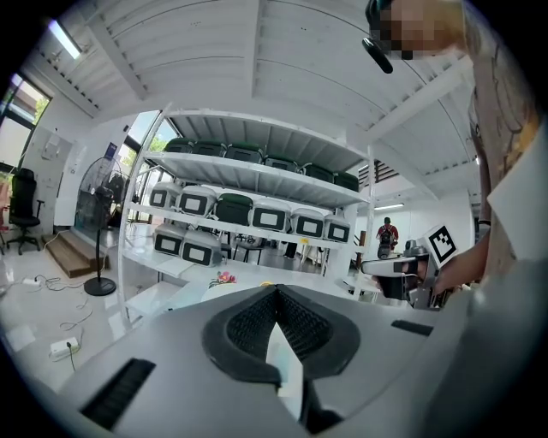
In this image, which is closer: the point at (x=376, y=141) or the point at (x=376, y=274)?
The point at (x=376, y=274)
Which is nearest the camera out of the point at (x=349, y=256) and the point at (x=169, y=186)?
The point at (x=169, y=186)
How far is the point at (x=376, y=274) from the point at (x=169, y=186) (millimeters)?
1341 millimeters
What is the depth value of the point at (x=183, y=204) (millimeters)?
901 millimeters
